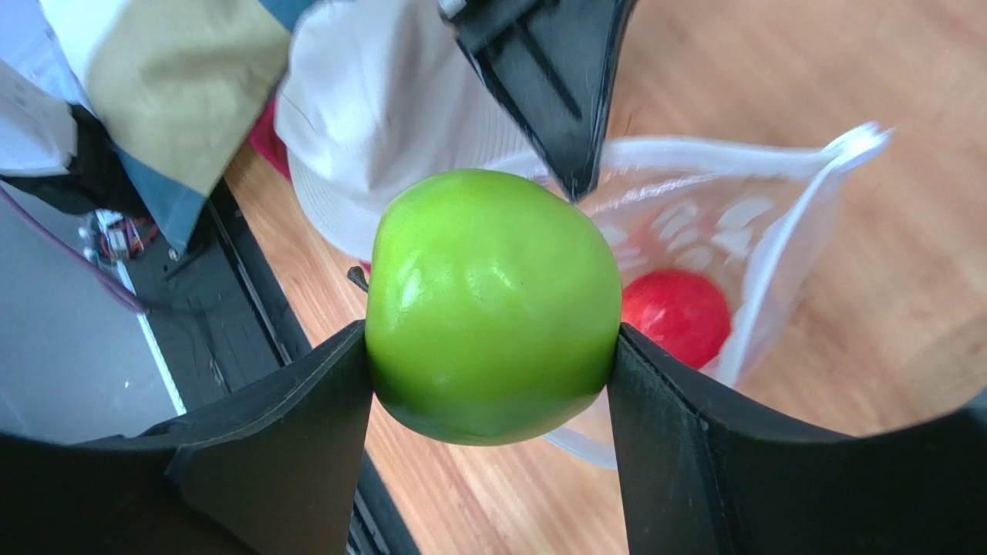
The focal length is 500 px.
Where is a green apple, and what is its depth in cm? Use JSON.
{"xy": [495, 291], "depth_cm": 11.0}
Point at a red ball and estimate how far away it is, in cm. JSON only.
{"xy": [676, 309], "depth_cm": 34.0}
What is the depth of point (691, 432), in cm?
8.1
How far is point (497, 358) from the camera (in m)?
0.11
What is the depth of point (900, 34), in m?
0.38
